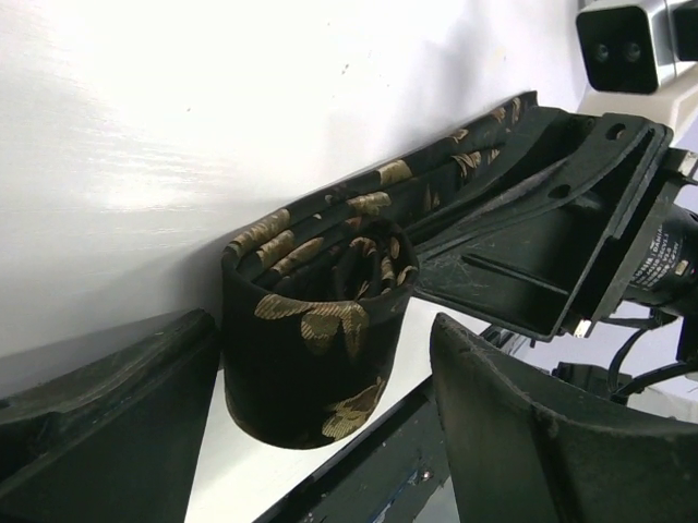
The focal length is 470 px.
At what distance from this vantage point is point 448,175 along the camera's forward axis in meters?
0.263

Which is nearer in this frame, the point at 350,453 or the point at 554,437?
the point at 554,437

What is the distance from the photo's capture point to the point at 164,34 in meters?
0.117

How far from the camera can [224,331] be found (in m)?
0.142

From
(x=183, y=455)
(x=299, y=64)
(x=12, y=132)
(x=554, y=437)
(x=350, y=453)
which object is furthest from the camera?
(x=350, y=453)

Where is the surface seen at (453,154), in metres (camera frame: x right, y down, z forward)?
(0.059, -0.061, 0.273)

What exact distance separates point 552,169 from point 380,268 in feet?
0.317

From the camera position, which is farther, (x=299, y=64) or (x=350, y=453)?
(x=350, y=453)

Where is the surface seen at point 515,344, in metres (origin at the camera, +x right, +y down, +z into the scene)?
(0.226, 0.113, 0.647)

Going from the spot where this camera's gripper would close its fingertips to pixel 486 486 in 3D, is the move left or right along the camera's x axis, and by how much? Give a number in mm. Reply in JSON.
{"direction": "right", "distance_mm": 35}

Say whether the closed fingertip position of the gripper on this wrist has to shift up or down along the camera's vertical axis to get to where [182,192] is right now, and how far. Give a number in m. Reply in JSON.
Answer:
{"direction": "up", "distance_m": 0.038}

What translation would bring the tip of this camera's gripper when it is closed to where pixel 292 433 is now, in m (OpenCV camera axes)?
(-0.007, 0.032, -0.012)

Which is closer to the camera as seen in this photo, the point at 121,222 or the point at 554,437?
the point at 554,437

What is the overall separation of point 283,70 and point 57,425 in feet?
0.417

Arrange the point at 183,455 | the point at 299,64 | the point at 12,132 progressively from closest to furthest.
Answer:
the point at 12,132 → the point at 183,455 → the point at 299,64

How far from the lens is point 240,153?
14.8cm

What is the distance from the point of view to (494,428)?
3.30 inches

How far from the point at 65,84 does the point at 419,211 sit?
167 millimetres

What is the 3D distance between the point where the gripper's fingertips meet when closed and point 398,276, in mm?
28

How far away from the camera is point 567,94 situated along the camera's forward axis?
1.968ft

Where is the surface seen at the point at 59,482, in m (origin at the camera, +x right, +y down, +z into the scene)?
(-0.041, 0.032, 0.065)

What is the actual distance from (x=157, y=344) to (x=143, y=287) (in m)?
0.027

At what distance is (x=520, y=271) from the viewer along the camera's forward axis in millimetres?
207

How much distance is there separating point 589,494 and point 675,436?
0.69 inches

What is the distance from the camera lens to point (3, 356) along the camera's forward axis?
0.331 feet

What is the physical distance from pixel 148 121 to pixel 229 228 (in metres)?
0.043

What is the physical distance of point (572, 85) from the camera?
0.606m
